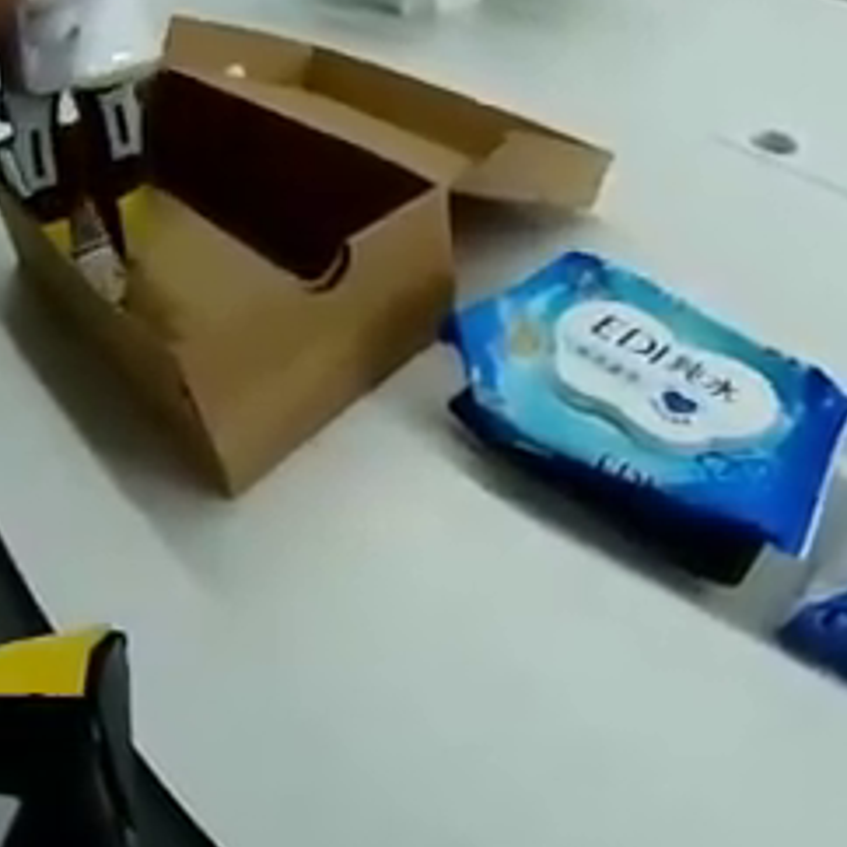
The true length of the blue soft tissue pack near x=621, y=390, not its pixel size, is 6.9 inches.
